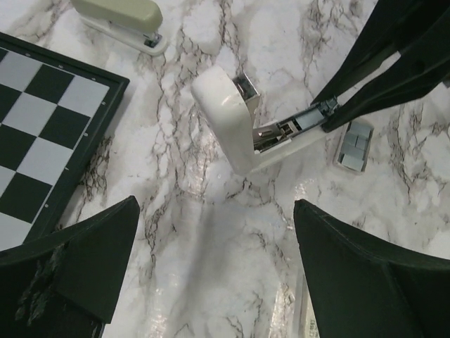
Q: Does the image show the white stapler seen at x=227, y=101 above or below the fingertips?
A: above
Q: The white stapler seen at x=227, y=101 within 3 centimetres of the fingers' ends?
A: no
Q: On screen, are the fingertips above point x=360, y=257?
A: yes
